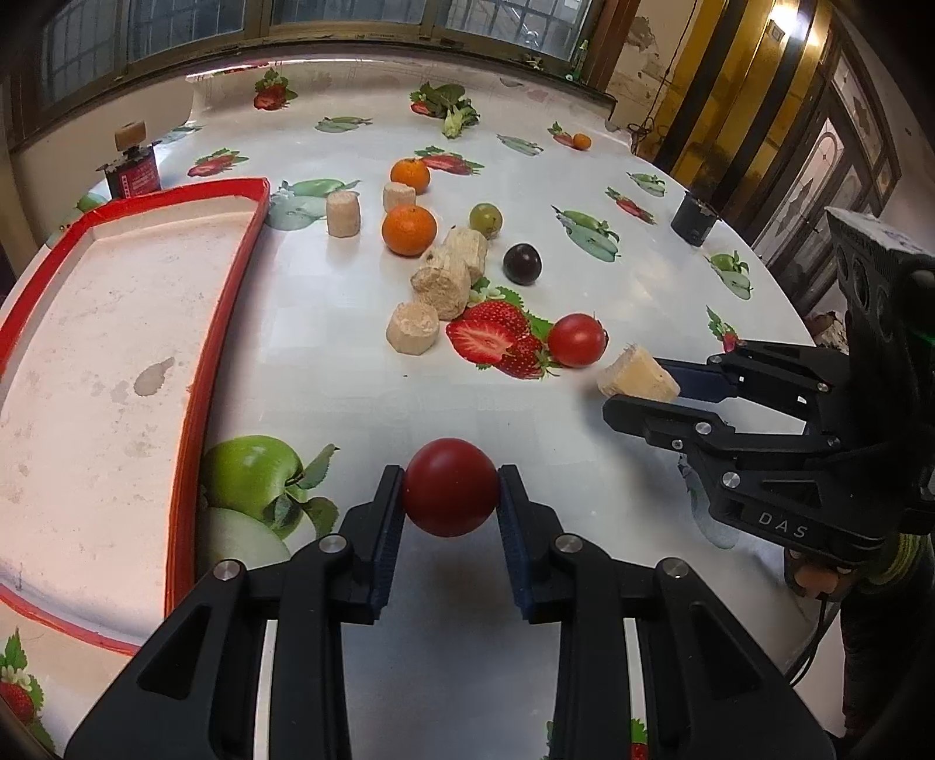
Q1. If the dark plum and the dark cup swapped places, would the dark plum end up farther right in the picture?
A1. Yes

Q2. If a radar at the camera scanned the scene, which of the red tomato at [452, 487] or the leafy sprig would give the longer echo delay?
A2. The leafy sprig

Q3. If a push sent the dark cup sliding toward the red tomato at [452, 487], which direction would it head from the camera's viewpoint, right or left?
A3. Left

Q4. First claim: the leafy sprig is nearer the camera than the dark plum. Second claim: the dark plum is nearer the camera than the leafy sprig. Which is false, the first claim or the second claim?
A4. The first claim

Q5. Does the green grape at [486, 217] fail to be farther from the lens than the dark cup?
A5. Yes

